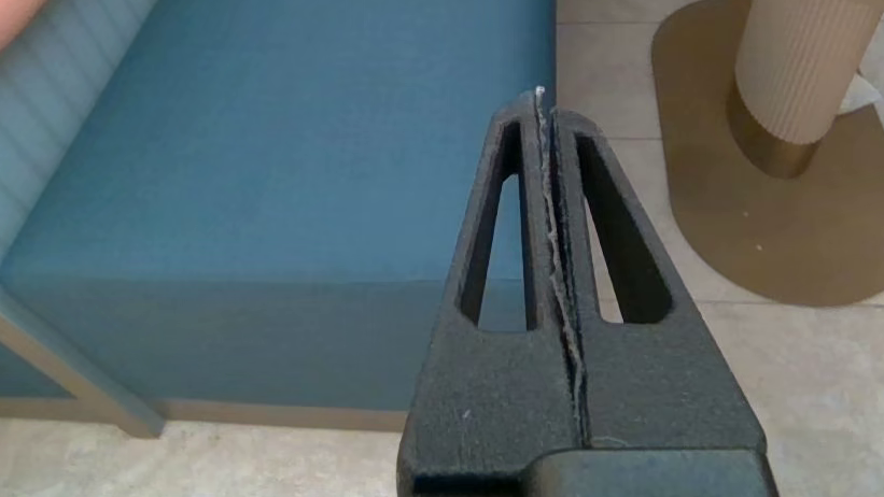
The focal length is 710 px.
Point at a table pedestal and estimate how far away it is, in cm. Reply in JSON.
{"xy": [791, 202], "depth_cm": 111.9}
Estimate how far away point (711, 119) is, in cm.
124.1
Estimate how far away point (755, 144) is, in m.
1.151
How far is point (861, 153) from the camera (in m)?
1.173
